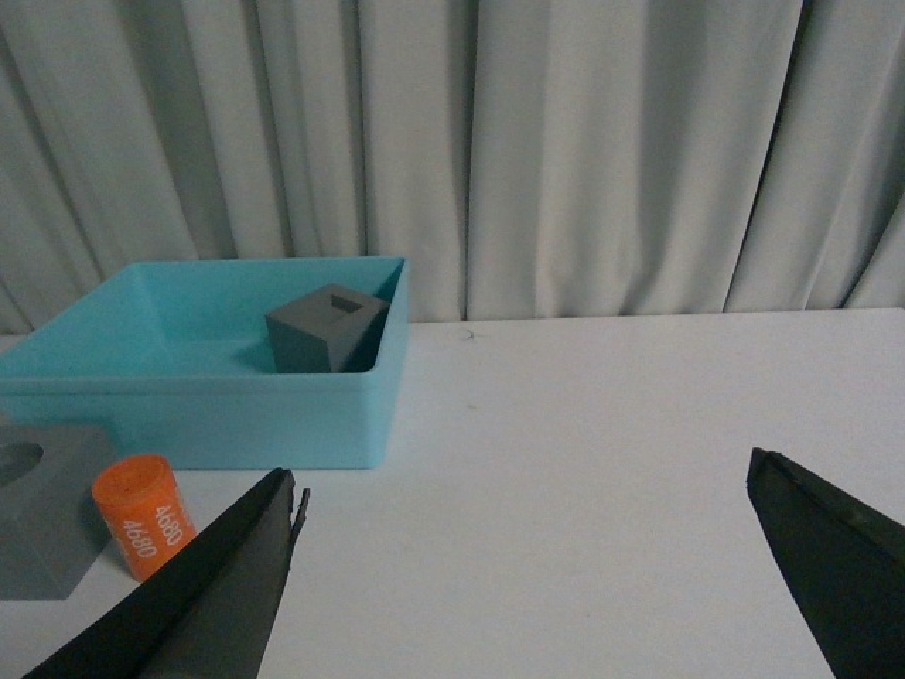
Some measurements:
[request] Left or right of the gripper: the gray cube at pixel <54, 534>? Answer in JSON.
[reply] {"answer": "left"}
[request] Is the gripper going to be short of the gray cube at pixel <54, 534> even after moving 8cm in the direction it points? Answer in JSON.
[reply] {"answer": true}
[request] Where does the gray cube at pixel <54, 534> lie vertically with respect to the gripper's line of approach, according to the wrist camera? Answer in centimeters. Answer in JSON. Positive means down.
[reply] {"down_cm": 22.5}
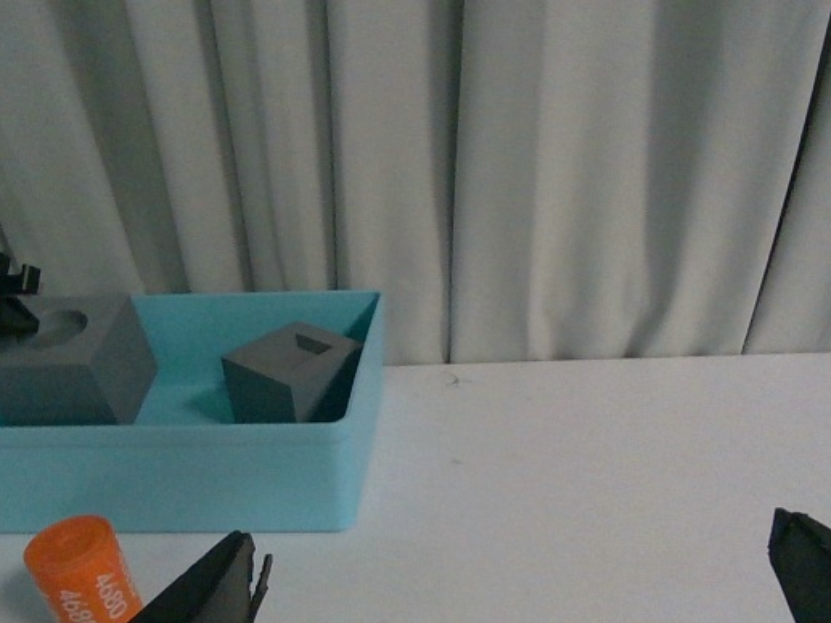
[request] Left or right of the gripper: the blue box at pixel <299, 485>? Answer in JSON.
[reply] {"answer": "left"}
[request] Is the gripper going to be short of the blue box even after moving 60cm in the direction it points? Answer in JSON.
[reply] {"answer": false}
[request] Where does the orange cylinder lie vertically with respect to the gripper's line of approach, according to the wrist camera? Answer in centimeters. Answer in JSON. Count down as positive.
[reply] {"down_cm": 18.9}
